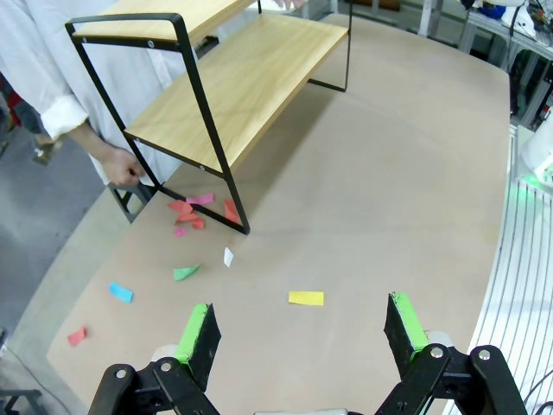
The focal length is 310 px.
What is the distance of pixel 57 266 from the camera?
147.5 centimetres

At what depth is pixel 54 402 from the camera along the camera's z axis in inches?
43.13

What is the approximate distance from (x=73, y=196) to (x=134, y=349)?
1716 millimetres

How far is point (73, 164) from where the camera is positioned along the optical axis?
1.83 metres

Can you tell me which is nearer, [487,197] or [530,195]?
[487,197]

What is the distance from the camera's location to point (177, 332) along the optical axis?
1.416 feet

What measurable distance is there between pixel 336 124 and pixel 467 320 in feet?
1.44

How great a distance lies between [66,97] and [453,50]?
3.399 feet

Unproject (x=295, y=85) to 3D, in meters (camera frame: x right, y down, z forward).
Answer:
(0.022, -0.190, 0.441)

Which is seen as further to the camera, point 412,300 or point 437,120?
point 437,120

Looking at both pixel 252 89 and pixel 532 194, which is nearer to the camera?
pixel 252 89

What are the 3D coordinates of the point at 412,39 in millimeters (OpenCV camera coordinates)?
(399, -522, 786)

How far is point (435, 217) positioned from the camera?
1.613 ft

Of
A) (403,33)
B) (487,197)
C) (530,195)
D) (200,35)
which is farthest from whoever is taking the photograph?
(403,33)

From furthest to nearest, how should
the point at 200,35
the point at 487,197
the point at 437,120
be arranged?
the point at 437,120
the point at 487,197
the point at 200,35

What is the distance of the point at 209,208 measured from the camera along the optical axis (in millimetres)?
538

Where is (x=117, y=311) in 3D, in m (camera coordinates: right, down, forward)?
(-0.266, 0.162, 0.452)

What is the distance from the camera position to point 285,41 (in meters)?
0.51

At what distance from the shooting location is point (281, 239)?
496 mm

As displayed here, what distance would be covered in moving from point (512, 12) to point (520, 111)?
2.375 ft

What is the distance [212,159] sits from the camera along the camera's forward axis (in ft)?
1.25

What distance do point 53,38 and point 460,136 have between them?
33.30 inches

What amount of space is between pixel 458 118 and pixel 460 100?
0.241ft
